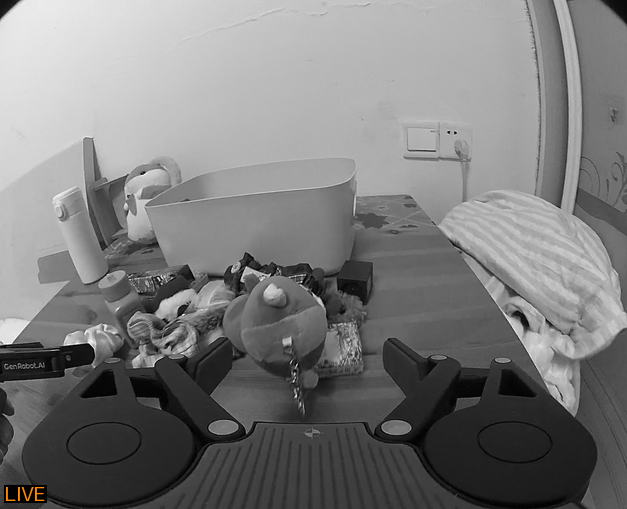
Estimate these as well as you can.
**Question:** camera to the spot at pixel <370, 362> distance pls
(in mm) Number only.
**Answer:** 244

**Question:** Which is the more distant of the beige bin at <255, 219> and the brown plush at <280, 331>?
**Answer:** beige bin

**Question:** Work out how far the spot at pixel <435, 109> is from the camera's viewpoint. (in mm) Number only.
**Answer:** 538

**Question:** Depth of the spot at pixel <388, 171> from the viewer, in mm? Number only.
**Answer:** 623

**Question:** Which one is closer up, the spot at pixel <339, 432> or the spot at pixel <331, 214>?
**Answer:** spot at pixel <339, 432>

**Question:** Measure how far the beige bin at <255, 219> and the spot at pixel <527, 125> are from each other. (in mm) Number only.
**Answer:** 721

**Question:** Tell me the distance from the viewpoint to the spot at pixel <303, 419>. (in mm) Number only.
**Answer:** 201

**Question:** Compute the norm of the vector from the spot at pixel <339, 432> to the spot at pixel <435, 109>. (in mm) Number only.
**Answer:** 684

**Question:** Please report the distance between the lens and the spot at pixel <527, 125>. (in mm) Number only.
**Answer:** 520

